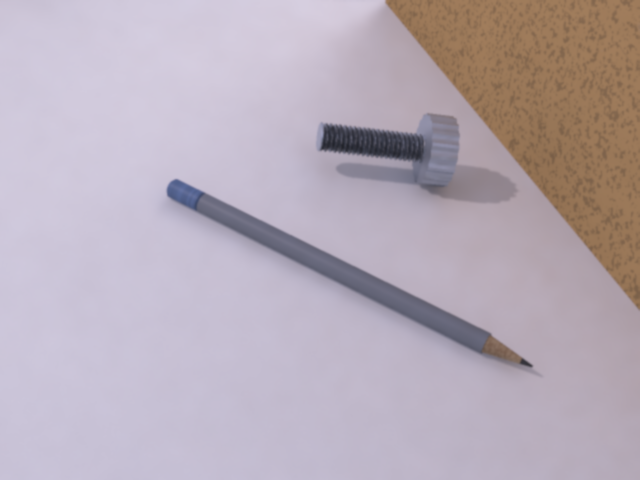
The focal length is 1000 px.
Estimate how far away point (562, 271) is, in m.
0.373
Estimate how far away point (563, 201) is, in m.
0.405
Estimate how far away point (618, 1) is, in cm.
36.9
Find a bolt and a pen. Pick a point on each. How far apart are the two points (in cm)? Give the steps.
Bolt: at (419, 147), depth ≈ 39.8 cm
Pen: at (342, 272), depth ≈ 33.7 cm
Gap across the image ≈ 5.8 cm
Depth gap = 39.8 − 33.7 = 6.1 cm
Total distance = √(gap across the image² + depth gap²) = √(5.8² + 6.1²) = 8.4 cm
